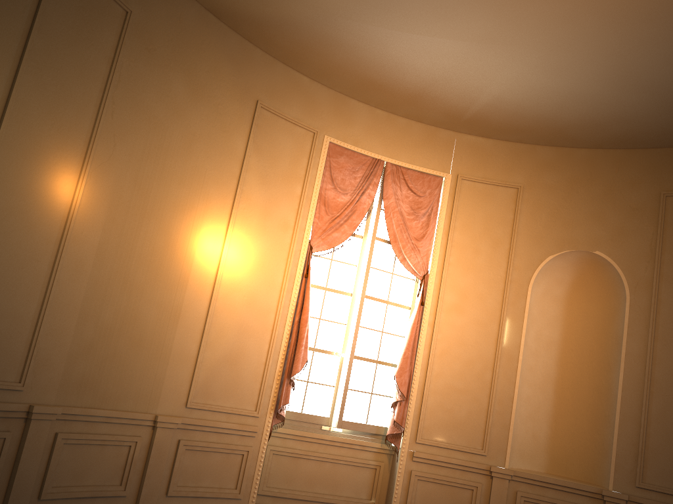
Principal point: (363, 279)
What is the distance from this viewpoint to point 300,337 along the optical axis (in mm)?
5372

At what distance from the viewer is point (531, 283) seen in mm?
5960

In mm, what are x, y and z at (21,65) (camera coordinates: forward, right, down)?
(3495, -2051, -1282)

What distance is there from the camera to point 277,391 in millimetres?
5356

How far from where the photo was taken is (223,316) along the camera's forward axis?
510 cm

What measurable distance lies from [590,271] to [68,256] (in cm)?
489

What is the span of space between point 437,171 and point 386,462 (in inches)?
121

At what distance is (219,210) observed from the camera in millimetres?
5086

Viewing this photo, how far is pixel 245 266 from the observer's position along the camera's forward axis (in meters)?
5.25

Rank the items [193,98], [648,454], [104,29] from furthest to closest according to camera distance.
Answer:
[648,454] > [193,98] > [104,29]

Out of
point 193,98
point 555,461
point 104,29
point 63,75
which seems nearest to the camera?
point 63,75

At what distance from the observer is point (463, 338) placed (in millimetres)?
5907

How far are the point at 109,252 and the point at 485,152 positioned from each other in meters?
3.94

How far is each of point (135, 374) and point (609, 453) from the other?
4307mm

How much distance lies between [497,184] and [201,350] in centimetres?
347

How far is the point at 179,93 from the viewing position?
4.77m

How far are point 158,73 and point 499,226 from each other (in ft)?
11.7

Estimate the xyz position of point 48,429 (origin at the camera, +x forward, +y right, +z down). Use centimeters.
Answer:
(392, -212, 102)

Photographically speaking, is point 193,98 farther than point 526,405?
No

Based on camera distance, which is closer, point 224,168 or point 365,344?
point 224,168

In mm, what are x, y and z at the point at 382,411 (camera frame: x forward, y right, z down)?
(5905, 190, 1342)

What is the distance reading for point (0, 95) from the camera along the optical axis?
3.41 meters
